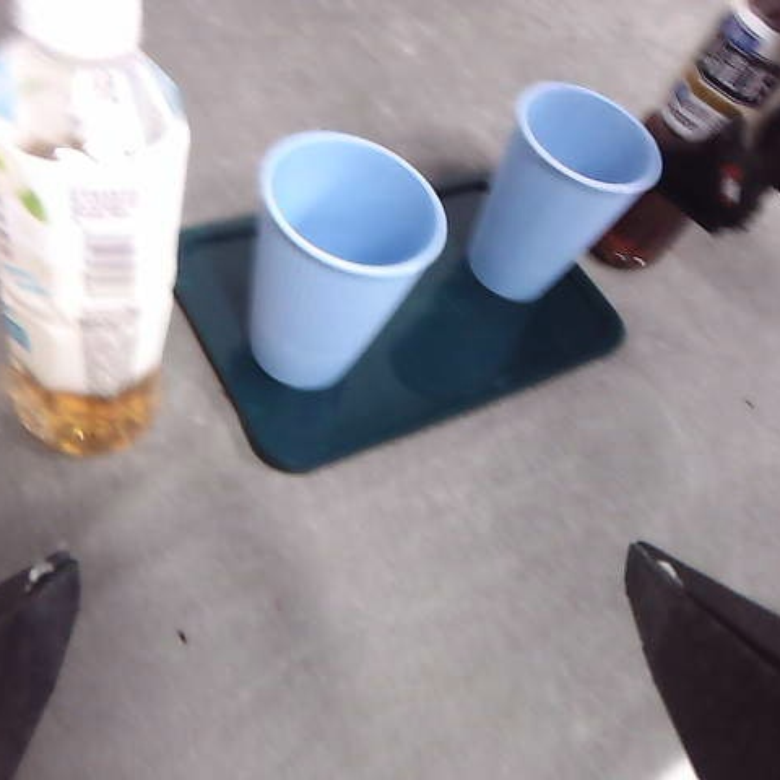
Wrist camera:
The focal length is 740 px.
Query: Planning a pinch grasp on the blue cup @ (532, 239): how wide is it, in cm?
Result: I'd put it at 7.6 cm.
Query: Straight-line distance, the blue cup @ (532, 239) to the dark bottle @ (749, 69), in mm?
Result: Roughly 149 mm.
